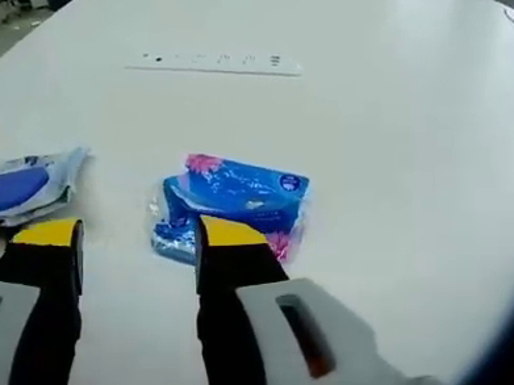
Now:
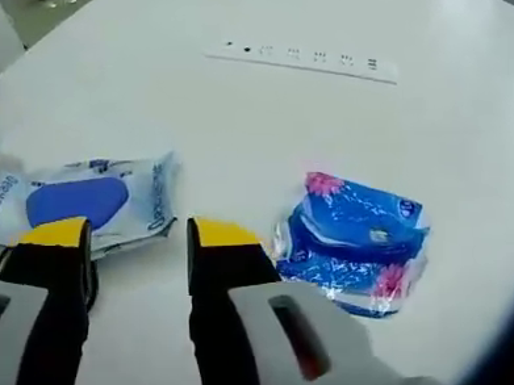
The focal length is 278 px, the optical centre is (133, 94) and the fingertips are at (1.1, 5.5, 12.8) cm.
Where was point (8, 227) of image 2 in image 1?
out of view
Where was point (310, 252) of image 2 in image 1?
[189, 219]
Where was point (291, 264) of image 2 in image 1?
[172, 229]
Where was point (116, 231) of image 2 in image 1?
[34, 203]
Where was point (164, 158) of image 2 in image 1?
[74, 151]
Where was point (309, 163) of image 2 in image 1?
[195, 147]
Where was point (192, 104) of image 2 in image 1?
[107, 107]
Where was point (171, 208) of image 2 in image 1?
[72, 183]
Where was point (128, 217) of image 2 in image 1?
[44, 193]
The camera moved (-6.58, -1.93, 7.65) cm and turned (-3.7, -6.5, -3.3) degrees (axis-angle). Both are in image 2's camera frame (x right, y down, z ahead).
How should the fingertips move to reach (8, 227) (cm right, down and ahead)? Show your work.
Match in image 1: out of view, so can't triangulate
Estimated depth ~ 23.5 cm
Right of the camera ~ -12.6 cm
Down from the camera ~ 13.5 cm
From the fingertips = (right, down, depth) - fingertips = (-12.6, 13.5, 23.5) - (1.1, 5.5, 12.8) = (-13.7, 8.0, 10.7) cm
Would the fingertips close on that exact spot? no
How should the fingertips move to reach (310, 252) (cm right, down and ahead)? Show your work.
Match in image 1: (189, 219)
Lens distortion: too large to triangulate
Estimated depth ~ 15.5 cm
Right of the camera ~ 13.7 cm
Down from the camera ~ 12.2 cm
From the fingertips = (right, down, depth) - fingertips = (13.7, 12.2, 15.5) - (1.1, 5.5, 12.8) = (12.6, 6.7, 2.7) cm
Would the fingertips close on that exact spot? no
